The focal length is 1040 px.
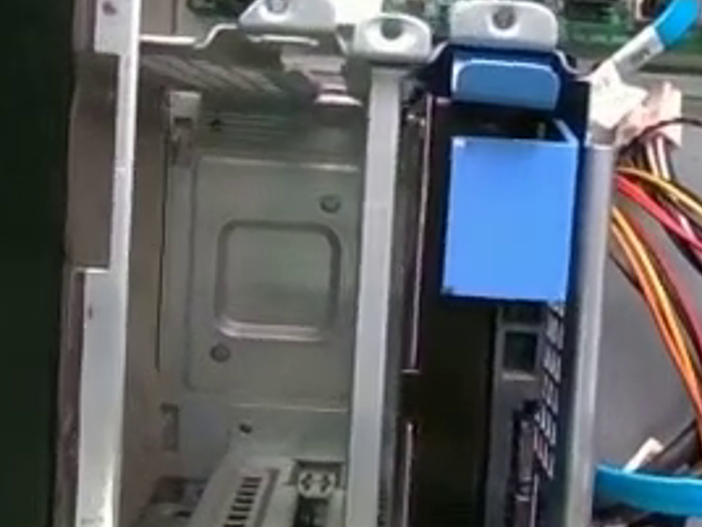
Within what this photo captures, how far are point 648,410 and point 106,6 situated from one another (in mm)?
230

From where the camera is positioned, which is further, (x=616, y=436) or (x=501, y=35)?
(x=616, y=436)

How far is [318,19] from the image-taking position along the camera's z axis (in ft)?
0.533

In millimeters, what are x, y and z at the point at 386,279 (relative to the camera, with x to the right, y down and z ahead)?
(6, 3, 172)

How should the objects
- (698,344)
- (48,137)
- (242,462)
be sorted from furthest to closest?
1. (242,462)
2. (698,344)
3. (48,137)

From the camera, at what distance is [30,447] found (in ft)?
0.512

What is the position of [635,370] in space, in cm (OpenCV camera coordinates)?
(9.0, 3.4, 32.3)

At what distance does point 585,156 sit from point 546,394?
4.1 cm

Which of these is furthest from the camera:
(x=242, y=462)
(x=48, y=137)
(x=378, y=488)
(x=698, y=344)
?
(x=242, y=462)

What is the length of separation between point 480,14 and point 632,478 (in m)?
0.110

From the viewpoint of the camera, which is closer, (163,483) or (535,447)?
(535,447)

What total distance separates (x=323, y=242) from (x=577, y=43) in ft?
0.324

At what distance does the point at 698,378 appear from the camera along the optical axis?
0.263 m

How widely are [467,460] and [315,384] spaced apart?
0.509 ft

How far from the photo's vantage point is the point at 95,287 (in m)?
0.159

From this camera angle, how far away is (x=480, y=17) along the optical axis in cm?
16.1

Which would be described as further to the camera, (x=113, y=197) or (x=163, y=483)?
(x=163, y=483)

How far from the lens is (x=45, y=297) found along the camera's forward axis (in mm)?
154

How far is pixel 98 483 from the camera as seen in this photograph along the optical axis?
0.535 feet

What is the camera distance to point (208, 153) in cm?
32.2

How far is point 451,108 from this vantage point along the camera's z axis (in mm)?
168

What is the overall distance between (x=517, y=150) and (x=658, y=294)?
107 mm

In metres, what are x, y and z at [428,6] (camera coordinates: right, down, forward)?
(0.023, -0.075, 0.300)
